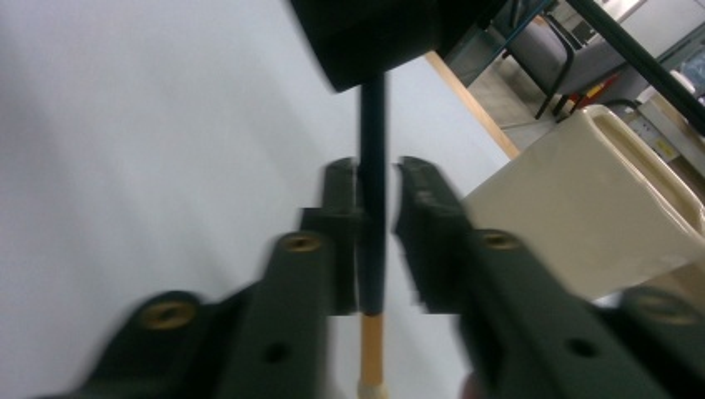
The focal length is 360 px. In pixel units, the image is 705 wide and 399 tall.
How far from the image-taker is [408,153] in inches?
10.85

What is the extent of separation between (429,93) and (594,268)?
0.789 ft

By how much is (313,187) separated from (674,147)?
4.752 feet

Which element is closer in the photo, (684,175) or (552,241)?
(552,241)

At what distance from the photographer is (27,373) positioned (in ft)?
0.34

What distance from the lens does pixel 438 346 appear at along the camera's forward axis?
0.19 metres

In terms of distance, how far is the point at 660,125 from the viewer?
3.850 ft

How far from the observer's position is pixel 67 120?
151 millimetres

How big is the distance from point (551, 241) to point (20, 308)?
21.1cm

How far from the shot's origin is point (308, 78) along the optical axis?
0.26m

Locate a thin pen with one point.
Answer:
(371, 206)

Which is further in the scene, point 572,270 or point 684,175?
point 684,175

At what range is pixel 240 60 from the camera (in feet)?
0.76

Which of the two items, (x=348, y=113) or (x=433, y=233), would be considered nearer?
(x=433, y=233)

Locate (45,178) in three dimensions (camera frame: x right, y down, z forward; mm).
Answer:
(-114, -8, 134)

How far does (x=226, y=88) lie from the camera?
211 millimetres

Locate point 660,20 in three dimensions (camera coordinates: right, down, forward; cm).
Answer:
(237.4, -137.2, 276.4)

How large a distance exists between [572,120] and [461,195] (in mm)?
121
